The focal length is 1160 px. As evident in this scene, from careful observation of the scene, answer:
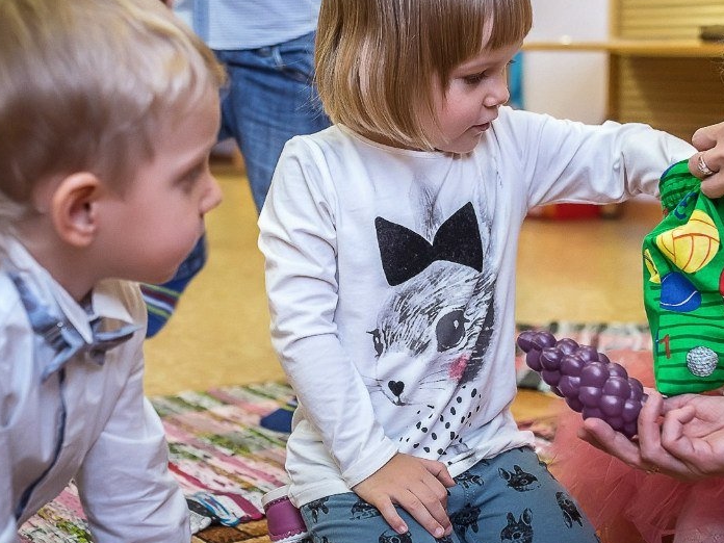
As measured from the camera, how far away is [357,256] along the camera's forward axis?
1157 millimetres

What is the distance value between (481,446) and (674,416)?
28cm

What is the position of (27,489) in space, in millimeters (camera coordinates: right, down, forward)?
(-251, 164, 897)

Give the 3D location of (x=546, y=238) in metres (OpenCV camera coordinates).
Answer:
(0.58, -0.10, 3.63)

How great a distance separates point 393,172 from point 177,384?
1.05 m

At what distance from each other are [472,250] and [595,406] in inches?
9.9

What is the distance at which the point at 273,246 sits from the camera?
1.16 meters

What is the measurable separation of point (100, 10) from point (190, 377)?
1406mm

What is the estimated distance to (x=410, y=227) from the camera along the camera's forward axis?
1.17 meters

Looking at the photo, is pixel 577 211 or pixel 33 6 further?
pixel 577 211

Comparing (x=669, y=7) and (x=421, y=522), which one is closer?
(x=421, y=522)

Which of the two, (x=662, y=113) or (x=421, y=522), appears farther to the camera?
(x=662, y=113)

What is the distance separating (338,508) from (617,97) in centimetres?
315

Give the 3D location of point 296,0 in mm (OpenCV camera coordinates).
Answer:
(-92, -385, 1658)

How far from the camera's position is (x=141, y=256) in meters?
0.86

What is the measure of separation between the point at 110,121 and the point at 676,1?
10.8 feet

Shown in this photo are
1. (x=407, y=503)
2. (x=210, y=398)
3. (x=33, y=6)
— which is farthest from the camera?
(x=210, y=398)

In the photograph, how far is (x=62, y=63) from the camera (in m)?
0.80

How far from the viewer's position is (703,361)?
3.41 feet

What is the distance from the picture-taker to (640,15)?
3.94 metres

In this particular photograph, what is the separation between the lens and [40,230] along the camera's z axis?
0.85m

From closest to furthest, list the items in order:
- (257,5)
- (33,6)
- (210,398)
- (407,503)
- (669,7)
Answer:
(33,6) < (407,503) < (257,5) < (210,398) < (669,7)

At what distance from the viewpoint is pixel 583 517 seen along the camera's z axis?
1186 mm
